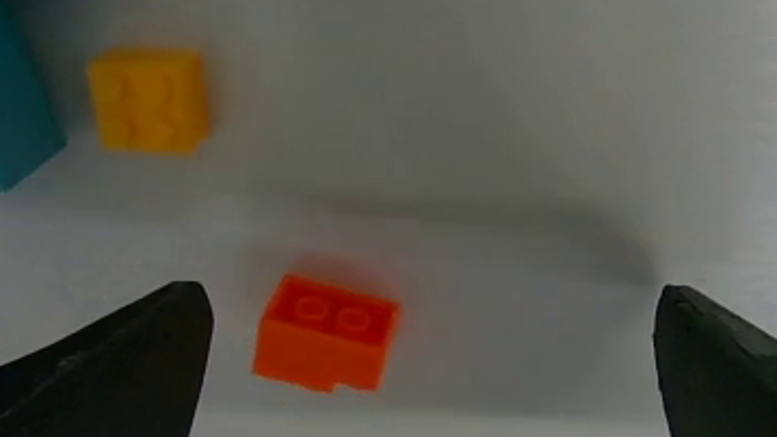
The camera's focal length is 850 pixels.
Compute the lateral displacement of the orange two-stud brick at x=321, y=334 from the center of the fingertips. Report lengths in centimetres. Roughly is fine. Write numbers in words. Two centimetres to the left.
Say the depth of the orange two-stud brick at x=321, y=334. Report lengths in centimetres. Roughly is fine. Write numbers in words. Sixteen centimetres.
